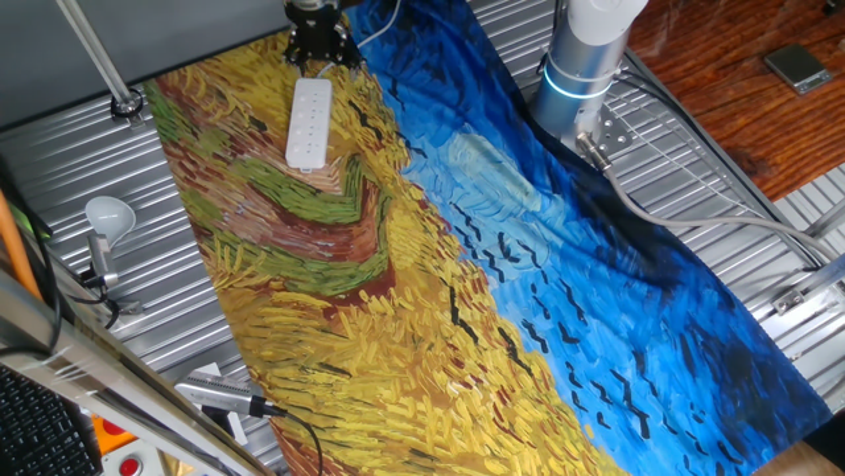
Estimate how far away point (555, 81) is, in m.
1.082
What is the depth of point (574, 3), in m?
0.921
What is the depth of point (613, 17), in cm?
91.7
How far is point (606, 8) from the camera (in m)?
0.906
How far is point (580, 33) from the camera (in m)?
0.967
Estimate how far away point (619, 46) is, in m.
0.992
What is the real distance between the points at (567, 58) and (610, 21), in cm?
11.1
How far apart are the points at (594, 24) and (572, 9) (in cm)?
4.1
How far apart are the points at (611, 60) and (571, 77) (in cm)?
7.2
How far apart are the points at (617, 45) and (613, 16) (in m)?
0.077
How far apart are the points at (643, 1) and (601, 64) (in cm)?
13.8
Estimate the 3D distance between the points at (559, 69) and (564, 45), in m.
0.052
